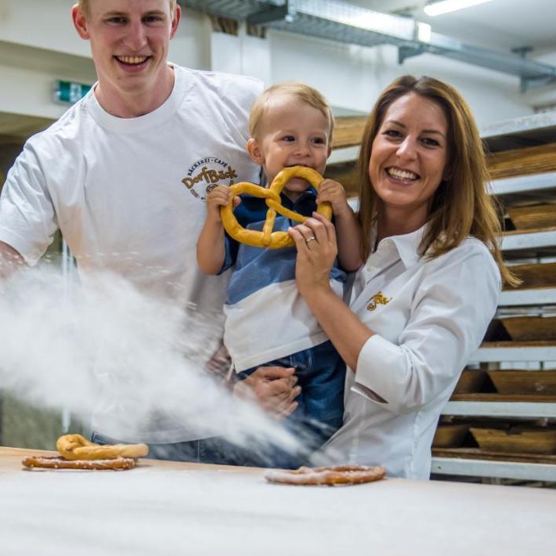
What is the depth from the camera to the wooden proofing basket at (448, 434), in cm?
419.9
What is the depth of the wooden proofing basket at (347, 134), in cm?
446.9
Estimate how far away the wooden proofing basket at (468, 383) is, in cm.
421.5
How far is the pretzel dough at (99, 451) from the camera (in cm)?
186.0
